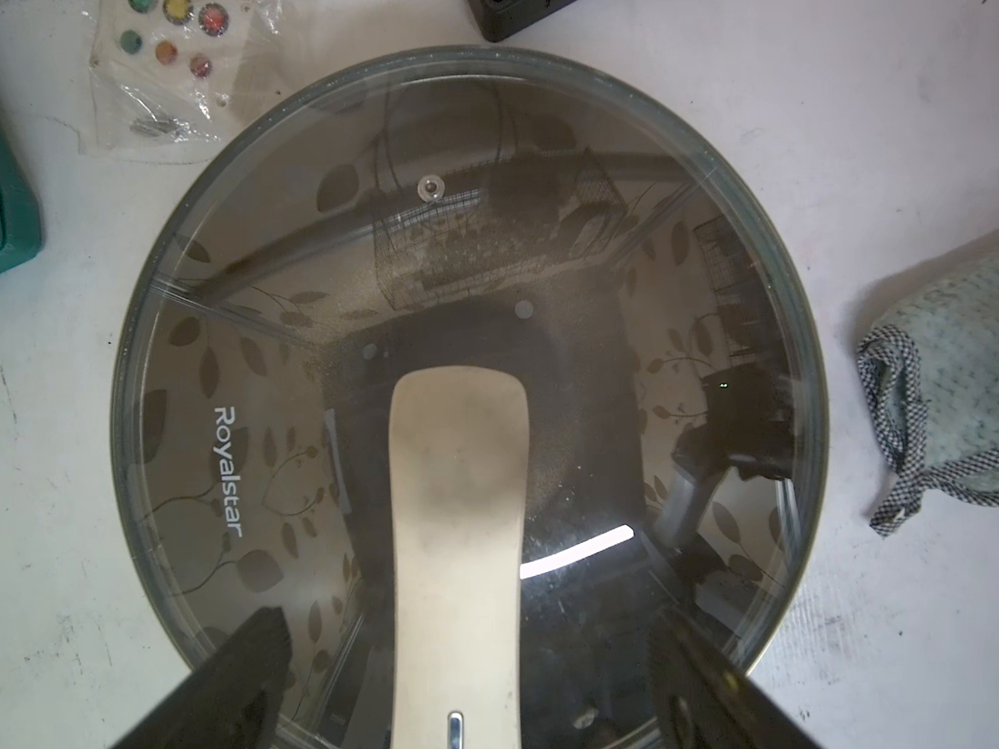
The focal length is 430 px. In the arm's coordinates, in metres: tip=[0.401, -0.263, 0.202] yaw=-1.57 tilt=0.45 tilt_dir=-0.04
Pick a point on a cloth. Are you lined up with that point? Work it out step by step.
Cloth: at (976, 356)
Spot straight below the gripper: (464, 462)
Offset right in the picture ~ 0.318 m
Offset up in the picture ~ 0.065 m
Picture right, in the arm's axes = (cos(yaw), sin(yaw)) = (cos(-1.57), sin(-1.57)) = (0.001, -1.000)
Picture up, in the arm's axes = (-sin(yaw), cos(yaw)) = (1.000, 0.001)
Move = offset right * picture right + offset up * picture up = 0.318 * (0.001, -1.000) + 0.065 * (1.000, 0.001) = (0.065, -0.318) m
New position = tip + move = (0.401, -0.263) + (0.065, -0.318) = (0.466, -0.581) m
Length of the move = sqrt(0.065**2 + (-0.318)**2) = 0.325 m
Lined up (within 0.02 m)? 0.325 >= 0.02, so no
